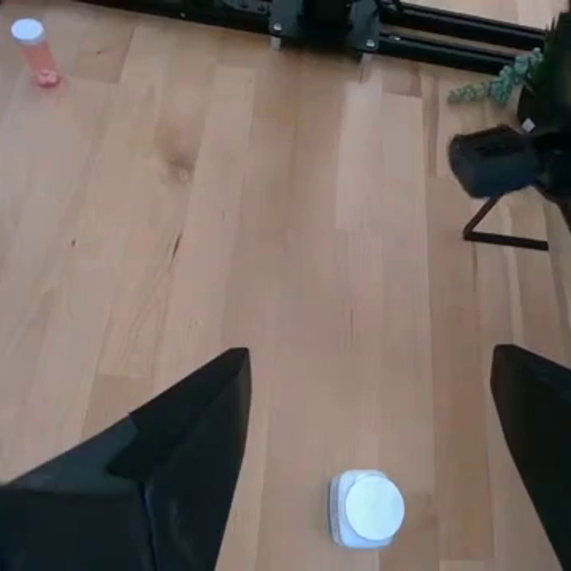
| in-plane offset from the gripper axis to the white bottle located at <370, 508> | 15 mm to the right, then 194 mm down |
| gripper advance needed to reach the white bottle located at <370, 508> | 156 mm |
